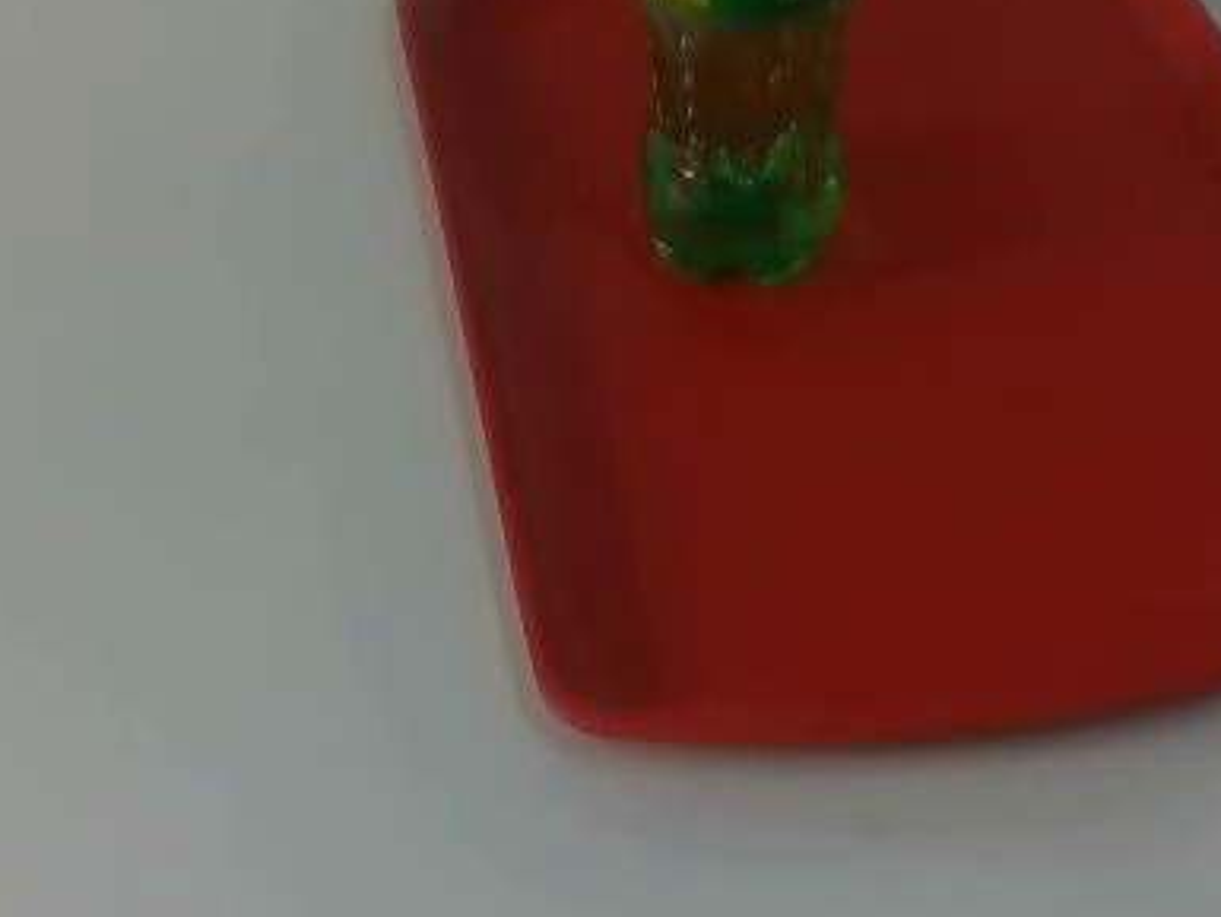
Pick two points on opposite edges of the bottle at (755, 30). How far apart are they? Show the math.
True size ≈ 5.1 cm
Endpoints: (648, 30), (842, 30)
Apparent size = 842 − 648 = 194 px
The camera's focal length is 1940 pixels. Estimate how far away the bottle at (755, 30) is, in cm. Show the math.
Distance from the camera = focal length × true size / apparent size = 1940 × 5.1 / 194 = 51.0 cm
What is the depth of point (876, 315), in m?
0.565
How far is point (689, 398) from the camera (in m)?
0.546
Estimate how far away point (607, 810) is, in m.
0.463
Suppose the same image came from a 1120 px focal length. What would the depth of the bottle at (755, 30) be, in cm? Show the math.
Distance from the camera = focal length × true size / apparent size = 1120 × 5.1 / 194 = 29.4 cm
